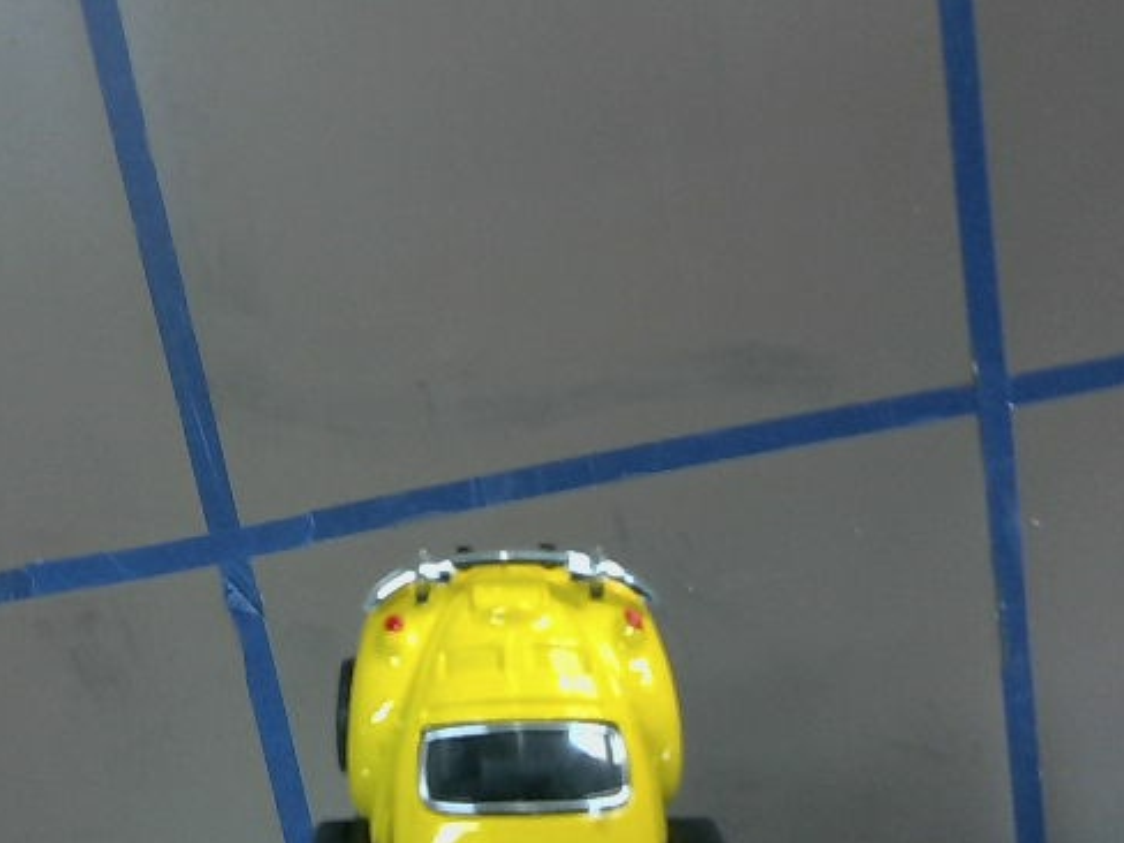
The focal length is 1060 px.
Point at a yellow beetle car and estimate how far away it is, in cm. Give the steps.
Location: (510, 715)
Endpoints: (353, 799), (669, 799)
Span in the image = 669 - 353 = 316 px
True span ≈ 4.2 cm
Distance = focal length * true span / span in the image = 1060 * 4.2 / 316 = 14.1 cm
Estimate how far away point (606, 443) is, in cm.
32.6
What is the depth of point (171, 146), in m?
0.31
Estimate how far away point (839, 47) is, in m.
0.30
